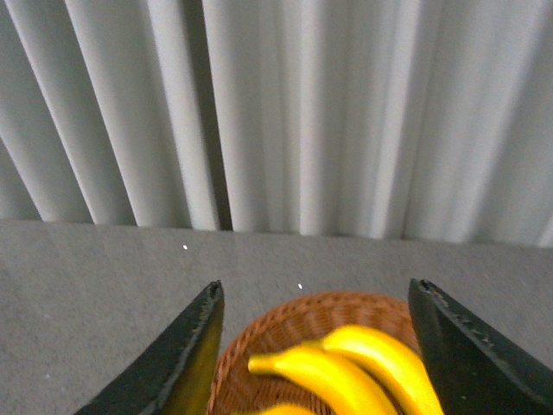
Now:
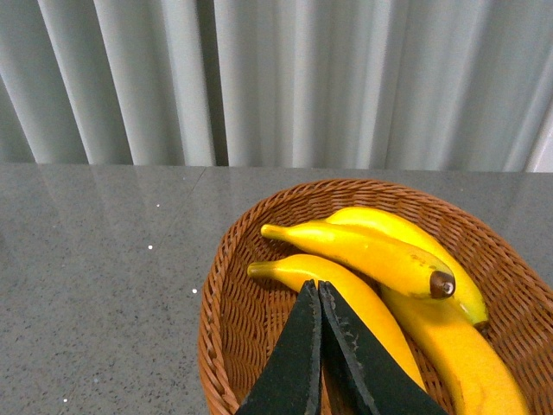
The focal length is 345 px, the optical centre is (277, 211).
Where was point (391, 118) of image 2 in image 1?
[410, 185]
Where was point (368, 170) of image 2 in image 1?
[382, 241]
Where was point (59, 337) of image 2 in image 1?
out of view
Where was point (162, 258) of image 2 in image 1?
hidden
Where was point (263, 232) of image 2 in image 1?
[251, 368]
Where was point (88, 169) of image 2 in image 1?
[91, 231]
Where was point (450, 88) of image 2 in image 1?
[478, 159]
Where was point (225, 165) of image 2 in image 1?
[230, 229]
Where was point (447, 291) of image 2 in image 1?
out of view
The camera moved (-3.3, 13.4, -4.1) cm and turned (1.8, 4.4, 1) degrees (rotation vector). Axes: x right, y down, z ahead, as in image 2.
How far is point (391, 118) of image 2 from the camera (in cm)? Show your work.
In image 1: (410, 185)
Lens distortion: small
With the camera's turn undone = (410, 185) rotated by (-1.8, -4.4, -1) degrees = (380, 194)
Parallax in y = 194 - 118 = 76 px
Pixels from centre = 194 - 211 = -17 px
Depth = (focal length × move down - pixels from centre × move ahead) / parallax = (345 × 13.4 - (-17) × (-4.1)) / 76 = (4623 - 69.7) / 76 = 4553.3 / 76 = 59.9 cm
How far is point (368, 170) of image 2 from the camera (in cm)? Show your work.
In image 1: (382, 241)
Lens distortion: small
With the camera's turn undone = (382, 241) rotated by (-1.8, -4.4, -1) degrees = (355, 250)
Parallax in y = 250 - 170 = 80 px
Pixels from centre = 250 - 211 = 39 px
Depth = (focal length × move down - pixels from centre × move ahead) / parallax = (345 × 13.4 - 39 × (-4.1)) / 80 = (4623 - (-159.9)) / 80 = 4782.9 / 80 = 59.8 cm
